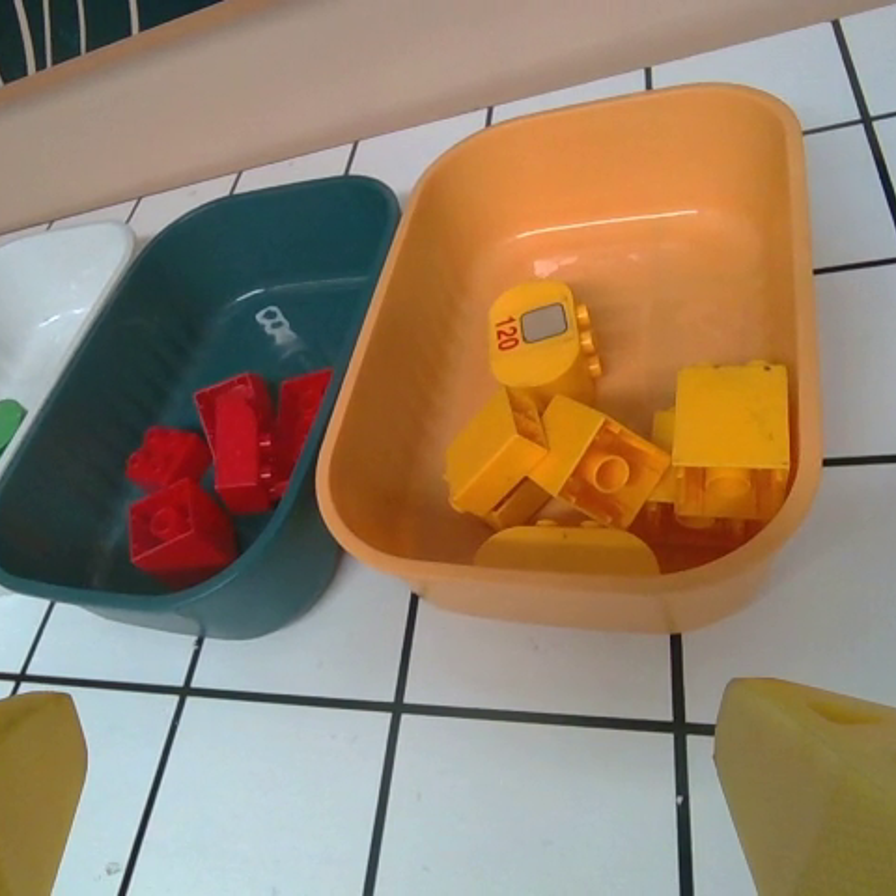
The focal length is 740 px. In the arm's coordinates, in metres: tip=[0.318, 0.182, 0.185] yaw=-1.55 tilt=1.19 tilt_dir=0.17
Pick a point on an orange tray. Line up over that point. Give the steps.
Orange tray: pixel (620, 208)
Going straight down, the gripper lands: below the image
Offset right in the image ≈ 0.072 m
Offset up in the image ≈ 0.300 m
Image right, in the arm's axes = (cos(yaw), sin(yaw)) = (cos(-1.55), sin(-1.55)) = (0.021, -1.000)
Image up, in the arm's axes = (-sin(yaw), cos(yaw)) = (1.000, 0.021)
Move = offset right × image right + offset up × image up = 0.072 × (0.021, -1.000) + 0.300 × (1.000, 0.021) = (0.302, -0.066) m
New position = tip + move = (0.318, 0.182) + (0.302, -0.066) = (0.620, 0.116) m
Distance to move = √(0.302² + (-0.066)²) = 0.309 m
Already lined up (within 0.02 m)? 0.309 ≥ 0.02, so no
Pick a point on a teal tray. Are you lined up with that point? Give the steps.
Teal tray: pixel (99, 430)
Going straight down, the gripper lands: below the image
Offset right in the image ≈ -0.208 m
Offset up in the image ≈ 0.226 m
Image right, in the arm's axes = (cos(yaw), sin(yaw)) = (cos(-1.55), sin(-1.55)) = (0.021, -1.000)
Image up, in the arm's axes = (-sin(yaw), cos(yaw)) = (1.000, 0.021)
Move = offset right × image right + offset up × image up = -0.208 × (0.021, -1.000) + 0.226 × (1.000, 0.021) = (0.222, 0.213) m
New position = tip + move = (0.318, 0.182) + (0.222, 0.213) = (0.540, 0.395) m
Distance to move = √(0.222² + 0.213²) = 0.308 m
Lined up (within 0.02 m)? 0.308 ≥ 0.02, so no
